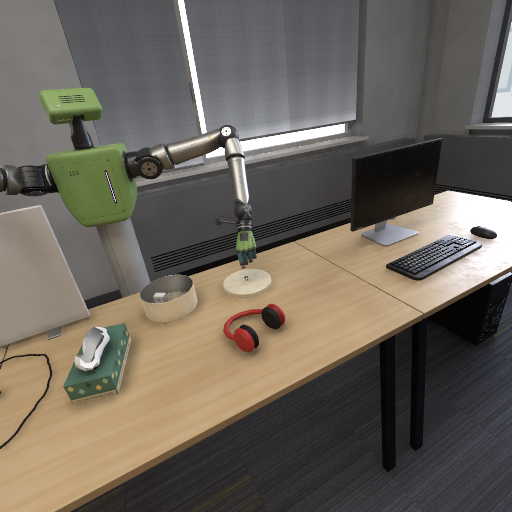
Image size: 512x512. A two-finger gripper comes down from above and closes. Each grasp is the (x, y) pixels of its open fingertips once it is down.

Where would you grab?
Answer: [[260, 319], [285, 310]]

